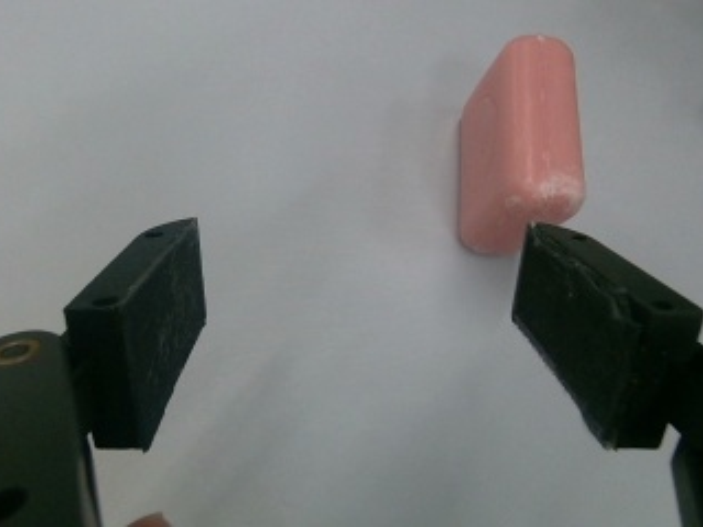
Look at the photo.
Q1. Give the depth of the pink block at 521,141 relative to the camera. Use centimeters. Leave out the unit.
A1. 17.4

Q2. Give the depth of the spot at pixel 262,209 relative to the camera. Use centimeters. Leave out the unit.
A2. 20.3

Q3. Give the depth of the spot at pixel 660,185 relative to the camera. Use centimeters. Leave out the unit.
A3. 24.5

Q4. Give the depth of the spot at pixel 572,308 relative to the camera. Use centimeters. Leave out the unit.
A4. 9.0

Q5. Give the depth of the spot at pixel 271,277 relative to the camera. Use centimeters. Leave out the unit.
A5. 19.4

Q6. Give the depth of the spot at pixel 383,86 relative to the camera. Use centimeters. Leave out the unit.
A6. 23.5

